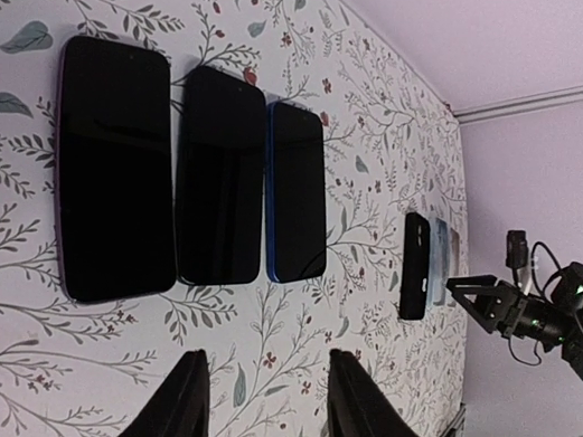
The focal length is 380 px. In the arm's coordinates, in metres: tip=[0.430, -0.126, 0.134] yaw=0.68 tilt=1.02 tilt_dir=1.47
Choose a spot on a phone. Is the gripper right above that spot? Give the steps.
Phone: at (112, 190)
Going straight down, the gripper lands at: (87, 307)
Offset right in the image ≈ 0.012 m
Offset up in the image ≈ 0.062 m
Image right, in the arm's axes = (cos(yaw), sin(yaw)) = (cos(0.68), sin(0.68)) = (0.778, 0.629)
Image up, in the arm's axes = (-sin(yaw), cos(yaw)) = (-0.629, 0.778)
Move = offset right × image right + offset up × image up = 0.012 × (0.778, 0.629) + 0.062 × (-0.629, 0.778) = (-0.030, 0.056) m
New position = tip + move = (0.430, -0.126) + (-0.030, 0.056) = (0.400, -0.070) m
Distance to move = √((-0.030)² + 0.056²) = 0.064 m
Lined up (within 0.02 m)? 0.064 ≥ 0.02, so no
